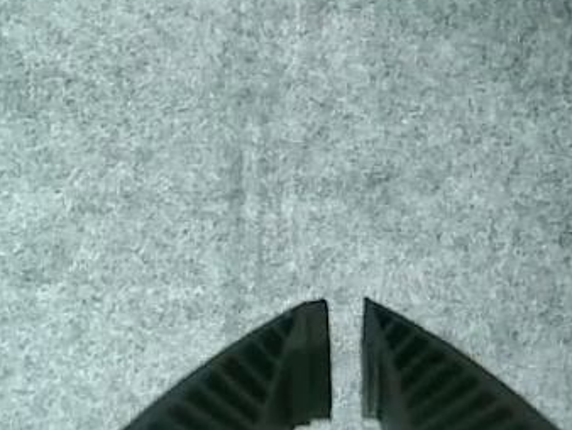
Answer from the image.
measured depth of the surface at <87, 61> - 23.0 centimetres
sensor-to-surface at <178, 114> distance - 23.0 centimetres
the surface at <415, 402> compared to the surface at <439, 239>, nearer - the surface at <415, 402>
